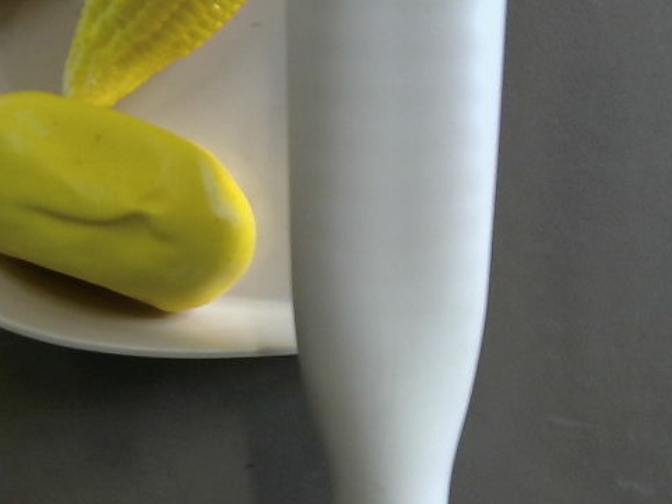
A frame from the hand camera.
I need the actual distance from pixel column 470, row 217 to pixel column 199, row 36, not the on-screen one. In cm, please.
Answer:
~12.8cm
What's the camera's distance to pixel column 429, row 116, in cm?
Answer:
~11.1cm
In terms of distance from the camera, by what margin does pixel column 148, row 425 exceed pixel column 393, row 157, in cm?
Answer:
~14.1cm
